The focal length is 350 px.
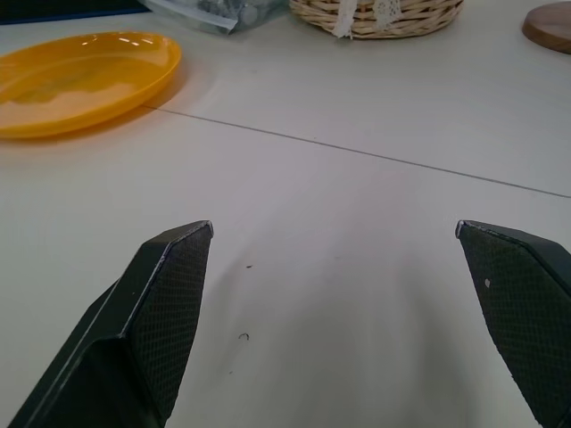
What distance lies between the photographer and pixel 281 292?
15.2 cm

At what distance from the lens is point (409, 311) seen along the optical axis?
13.9 cm

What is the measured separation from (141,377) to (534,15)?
505 mm

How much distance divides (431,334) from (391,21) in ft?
1.087

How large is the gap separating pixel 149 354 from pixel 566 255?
0.083 meters

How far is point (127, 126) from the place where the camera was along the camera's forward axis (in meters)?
0.274

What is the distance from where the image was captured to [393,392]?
118 mm

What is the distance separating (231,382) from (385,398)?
2.08 inches

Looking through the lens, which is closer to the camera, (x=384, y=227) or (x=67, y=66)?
(x=384, y=227)

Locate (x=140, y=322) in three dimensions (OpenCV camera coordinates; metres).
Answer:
(-0.024, 0.019, 0.061)

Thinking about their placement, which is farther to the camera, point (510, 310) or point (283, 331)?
point (283, 331)

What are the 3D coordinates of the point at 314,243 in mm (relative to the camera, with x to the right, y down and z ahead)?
(16, 15, 171)

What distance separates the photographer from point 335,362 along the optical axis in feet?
0.419

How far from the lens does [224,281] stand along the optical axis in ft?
0.515

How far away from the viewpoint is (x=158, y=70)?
1.086 feet

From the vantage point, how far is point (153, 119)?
0.278 metres

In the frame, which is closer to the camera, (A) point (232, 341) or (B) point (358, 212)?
(A) point (232, 341)

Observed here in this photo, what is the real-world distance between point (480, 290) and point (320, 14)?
368 mm

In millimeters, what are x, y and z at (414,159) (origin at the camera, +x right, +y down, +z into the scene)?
(84, -34, 221)

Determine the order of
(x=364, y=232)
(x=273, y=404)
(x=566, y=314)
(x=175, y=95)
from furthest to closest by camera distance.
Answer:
1. (x=175, y=95)
2. (x=364, y=232)
3. (x=273, y=404)
4. (x=566, y=314)

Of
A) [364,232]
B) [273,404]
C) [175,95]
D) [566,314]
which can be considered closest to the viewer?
[566,314]

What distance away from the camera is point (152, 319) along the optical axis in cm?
6.4

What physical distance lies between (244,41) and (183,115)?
0.531ft
